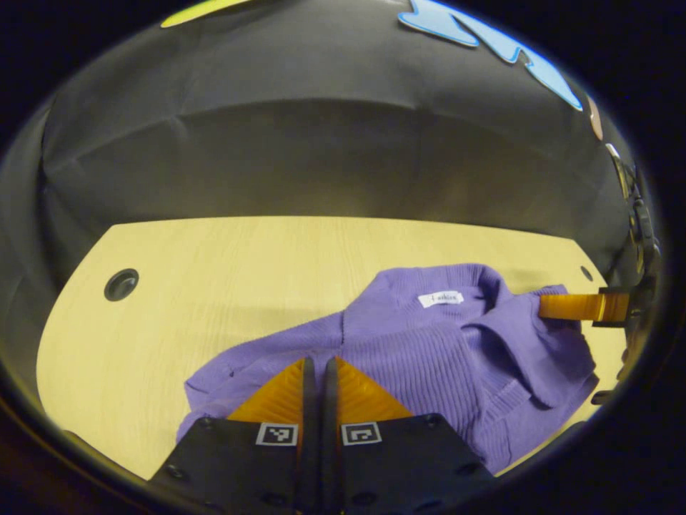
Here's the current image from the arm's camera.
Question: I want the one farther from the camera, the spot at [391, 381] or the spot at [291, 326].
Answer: The spot at [291, 326].

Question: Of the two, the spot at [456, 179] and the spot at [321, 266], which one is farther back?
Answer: The spot at [456, 179].

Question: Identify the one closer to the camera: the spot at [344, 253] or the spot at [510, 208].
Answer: The spot at [344, 253].

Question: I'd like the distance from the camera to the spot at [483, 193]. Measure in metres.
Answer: About 0.326 m.

